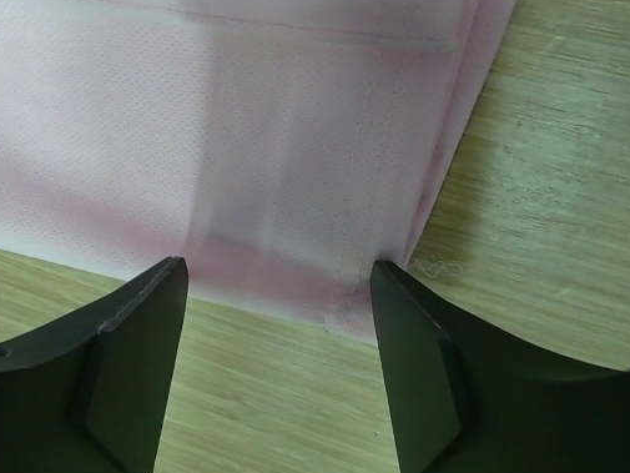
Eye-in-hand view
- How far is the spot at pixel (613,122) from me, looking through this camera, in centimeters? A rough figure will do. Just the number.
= 12
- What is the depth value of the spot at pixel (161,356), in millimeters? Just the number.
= 121
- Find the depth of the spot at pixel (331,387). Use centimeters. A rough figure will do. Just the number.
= 19
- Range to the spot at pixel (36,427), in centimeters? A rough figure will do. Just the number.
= 6
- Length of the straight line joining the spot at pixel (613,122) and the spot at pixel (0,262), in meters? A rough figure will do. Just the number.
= 0.22
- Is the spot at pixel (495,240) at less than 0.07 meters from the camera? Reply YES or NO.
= NO
